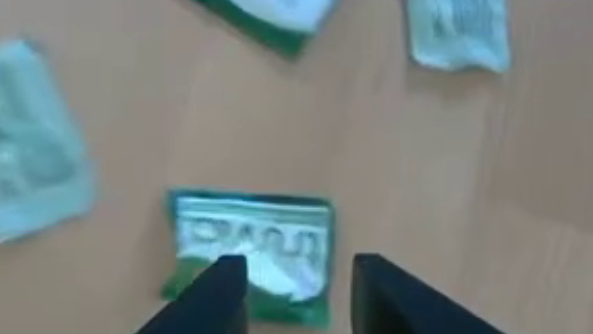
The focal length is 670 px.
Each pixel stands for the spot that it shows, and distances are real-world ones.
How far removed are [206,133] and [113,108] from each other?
0.031m

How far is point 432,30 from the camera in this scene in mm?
231

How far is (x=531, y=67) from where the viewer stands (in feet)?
0.773

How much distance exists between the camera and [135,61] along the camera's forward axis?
214mm

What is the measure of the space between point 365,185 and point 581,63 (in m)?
0.088

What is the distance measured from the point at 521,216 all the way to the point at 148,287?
119 mm

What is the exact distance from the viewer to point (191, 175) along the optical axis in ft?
0.683

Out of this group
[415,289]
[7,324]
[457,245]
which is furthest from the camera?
[457,245]

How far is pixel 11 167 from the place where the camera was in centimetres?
19.9

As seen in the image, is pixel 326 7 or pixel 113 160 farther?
pixel 326 7

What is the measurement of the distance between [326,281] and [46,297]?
0.084m

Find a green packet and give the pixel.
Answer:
(253,247)

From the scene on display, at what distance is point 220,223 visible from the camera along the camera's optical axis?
0.203 meters

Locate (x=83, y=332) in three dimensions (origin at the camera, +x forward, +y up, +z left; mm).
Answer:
(192, -49, 63)

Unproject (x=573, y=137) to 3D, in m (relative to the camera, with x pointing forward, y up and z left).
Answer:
(0.232, 0.010, -0.089)

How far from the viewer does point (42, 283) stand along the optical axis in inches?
7.59

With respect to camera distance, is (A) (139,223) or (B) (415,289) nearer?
(B) (415,289)

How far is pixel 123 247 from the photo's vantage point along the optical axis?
0.199m
